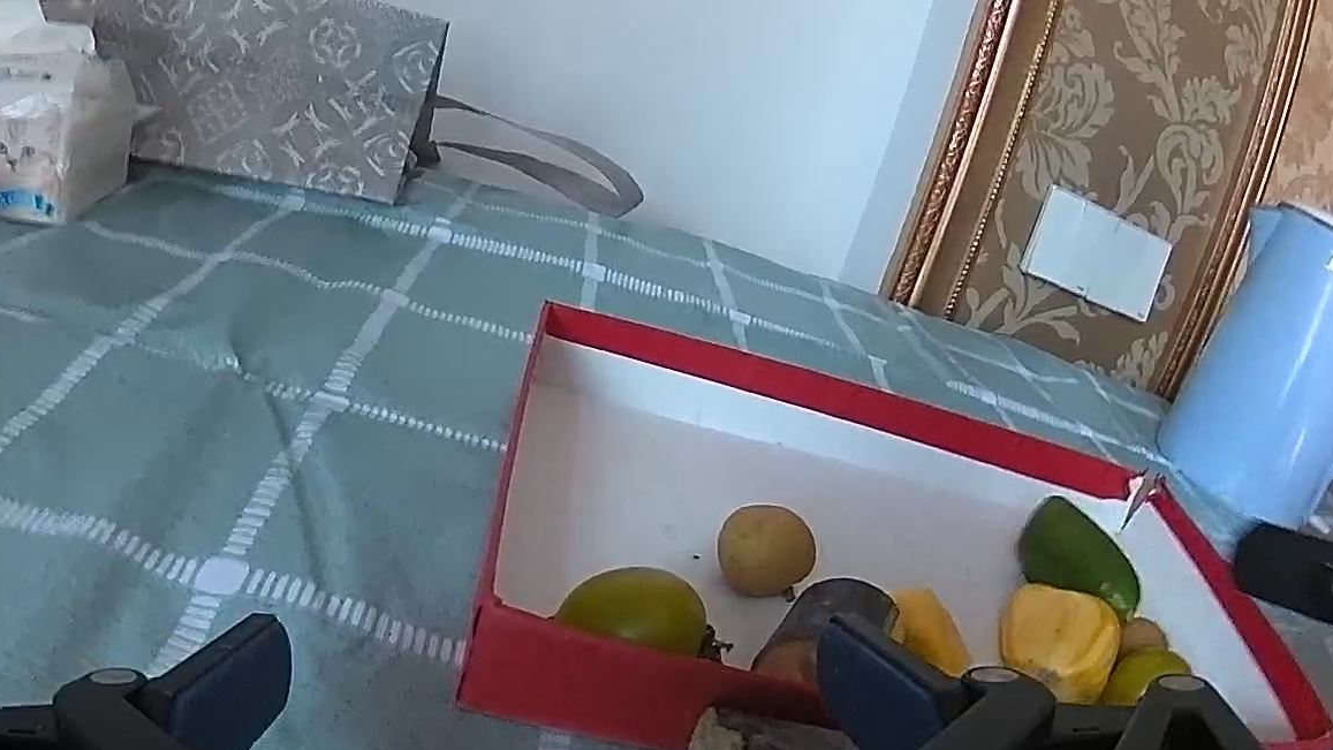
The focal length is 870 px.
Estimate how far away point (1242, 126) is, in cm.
64.5
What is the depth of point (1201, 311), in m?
0.733
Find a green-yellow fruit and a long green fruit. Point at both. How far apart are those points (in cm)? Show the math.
Green-yellow fruit: at (635, 606), depth: about 19.0 cm
Long green fruit: at (1078, 554), depth: about 28.0 cm
Difference across the image: about 18.0 cm
Depth difference = 28.0 - 19.0 = 9.0 cm
Straight-line distance = sqrt(difference across the image^2 + depth difference^2) = sqrt(18.0^2 + 9.0^2) = 20.1 cm
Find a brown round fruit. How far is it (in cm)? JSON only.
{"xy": [767, 548], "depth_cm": 24.6}
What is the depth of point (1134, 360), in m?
0.761
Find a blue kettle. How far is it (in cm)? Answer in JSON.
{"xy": [1292, 376], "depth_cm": 45.4}
